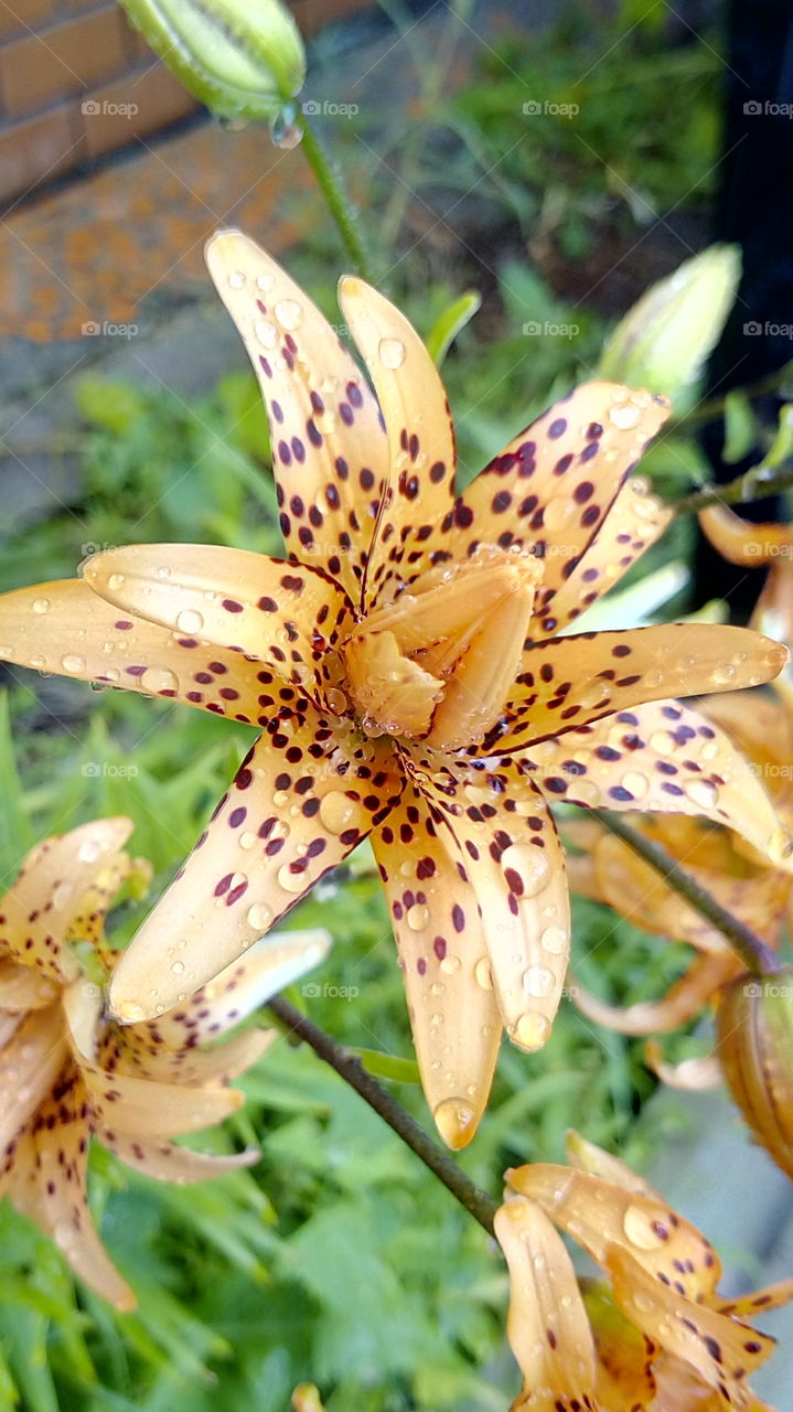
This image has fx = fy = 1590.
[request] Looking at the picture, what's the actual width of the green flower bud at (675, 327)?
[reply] My estimate is 1.7 cm.
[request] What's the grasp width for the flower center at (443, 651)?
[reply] 2.2 cm, roughly.
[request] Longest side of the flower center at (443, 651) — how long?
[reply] My estimate is 3.6 cm.
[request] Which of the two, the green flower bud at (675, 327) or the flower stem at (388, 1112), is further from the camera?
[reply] Looks like the green flower bud.
